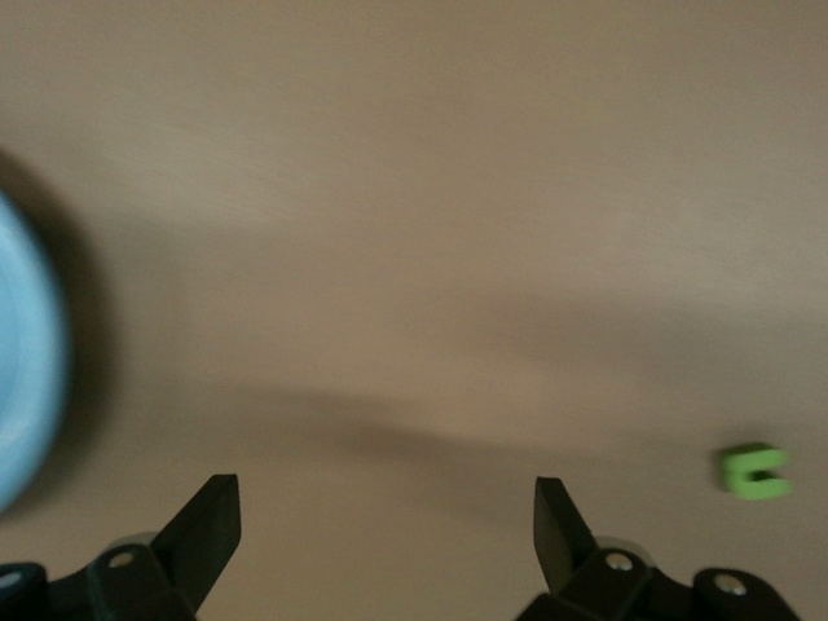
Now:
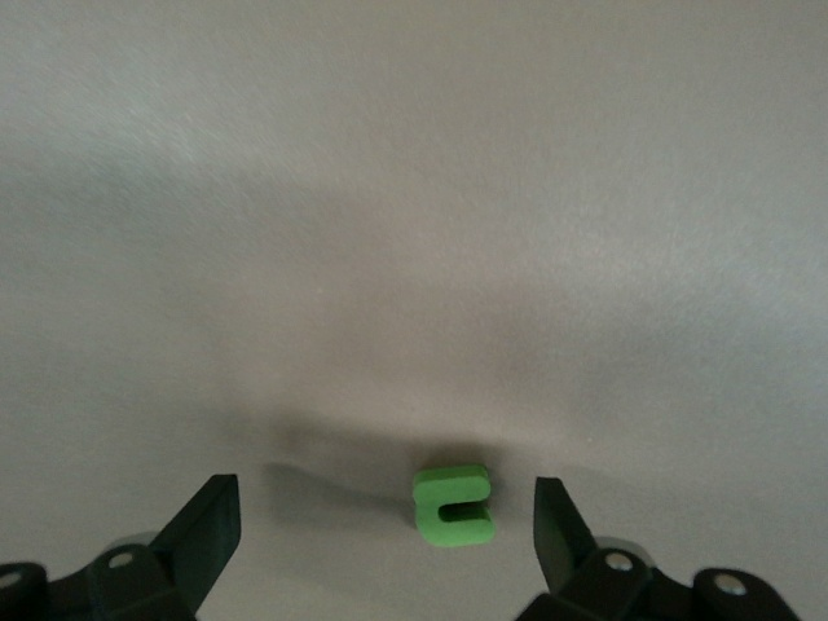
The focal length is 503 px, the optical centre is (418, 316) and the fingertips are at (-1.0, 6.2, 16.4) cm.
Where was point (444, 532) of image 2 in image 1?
[749, 489]
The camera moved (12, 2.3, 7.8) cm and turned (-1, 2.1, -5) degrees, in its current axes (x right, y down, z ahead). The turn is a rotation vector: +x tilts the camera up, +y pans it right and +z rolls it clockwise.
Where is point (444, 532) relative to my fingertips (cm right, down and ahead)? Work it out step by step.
In image 1: (749, 489)
Lens distortion: small
Corrected for the turn = (749, 489) rotated by (1, -2.1, 5) degrees = (706, 502)
Parallax in x = 706 − 444 = 262 px
Pixels from centre = 706 − 418 = 288 px
Depth = (focal length × move right − pixels from centre × move ahead) ÷ parallax = (503 × 12 − 288 × 7.8) ÷ 262 = (6036 − 2246.4) ÷ 262 = 3789.6 ÷ 262 = 14.5 cm
Right of the camera = (x − centre x) × depth ÷ focal length = (444 − 418) × 14.5 ÷ 503 = 0.7 cm
Down from the camera = (y − centre y) × depth ÷ focal length = (532 − 316) × 14.5 ÷ 503 = 6.2 cm
Offset = (right, down, depth) − fingertips = (0.7, 6.2, 14.5) − (-1.0, 6.2, 16.4) = (1.7, 0.0, -1.9) cm
Would closing now pinch that exact spot? yes
